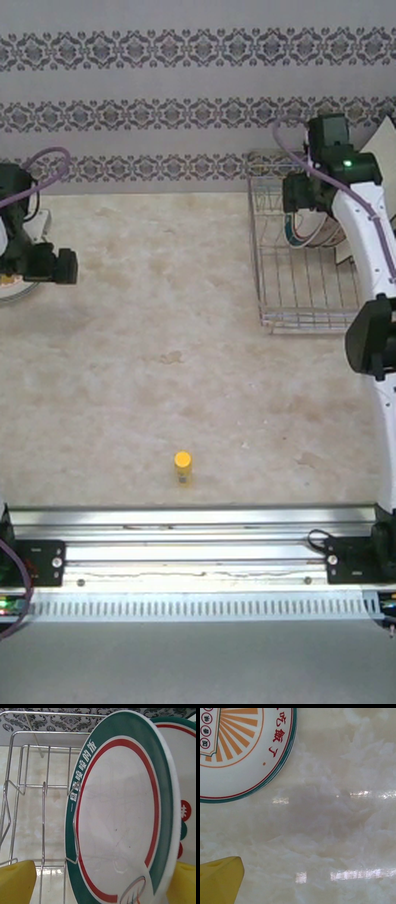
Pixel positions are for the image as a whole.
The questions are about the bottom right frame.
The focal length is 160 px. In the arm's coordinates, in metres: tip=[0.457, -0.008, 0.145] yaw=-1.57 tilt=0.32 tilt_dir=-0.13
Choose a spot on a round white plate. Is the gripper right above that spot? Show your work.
Round white plate: at (231, 757)
Where the gripper would land: (318, 819)
Error right in the image ~ -0.109 m
Error up in the image ~ 0.080 m
Image right, in the arm's axes = (cos(yaw), sin(yaw)) = (cos(-1.57), sin(-1.57)) = (0.001, -1.000)
Image up, in the arm's axes = (-sin(yaw), cos(yaw)) = (1.000, 0.001)
Move = error right * image right + error up * image up = -0.109 * (0.001, -1.000) + 0.080 * (1.000, 0.001) = (0.080, 0.109) m
New position = tip + move = (0.457, -0.008) + (0.080, 0.109) = (0.537, 0.101) m
Distance to move = sqrt(0.080**2 + 0.109**2) = 0.135 m
Lined up (within 0.02 m)? 0.135 >= 0.02, so no
